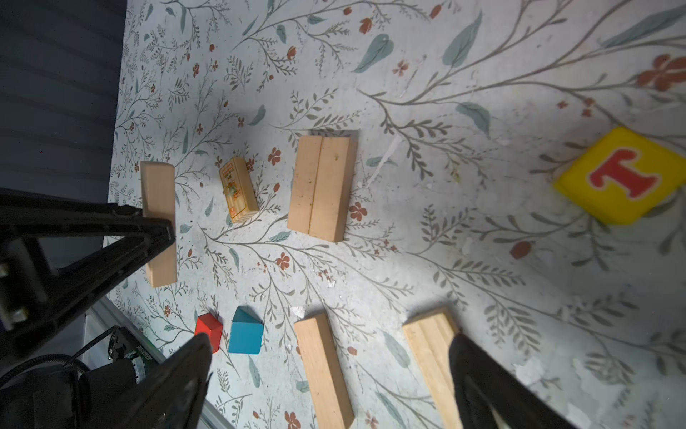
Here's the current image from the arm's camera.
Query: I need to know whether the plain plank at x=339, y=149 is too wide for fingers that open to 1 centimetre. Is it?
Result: Yes
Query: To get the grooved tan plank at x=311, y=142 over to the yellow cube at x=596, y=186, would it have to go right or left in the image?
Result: right
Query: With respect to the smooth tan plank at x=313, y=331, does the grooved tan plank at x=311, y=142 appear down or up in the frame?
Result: up
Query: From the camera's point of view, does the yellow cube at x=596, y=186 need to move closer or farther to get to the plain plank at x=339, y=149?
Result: farther
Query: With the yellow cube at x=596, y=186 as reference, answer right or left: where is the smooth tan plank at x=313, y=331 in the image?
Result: left
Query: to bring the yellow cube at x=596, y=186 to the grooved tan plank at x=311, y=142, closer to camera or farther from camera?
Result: farther
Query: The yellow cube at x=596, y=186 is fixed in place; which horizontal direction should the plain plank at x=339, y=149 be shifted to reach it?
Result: right
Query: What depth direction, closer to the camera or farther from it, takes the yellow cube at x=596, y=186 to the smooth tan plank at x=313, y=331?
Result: farther
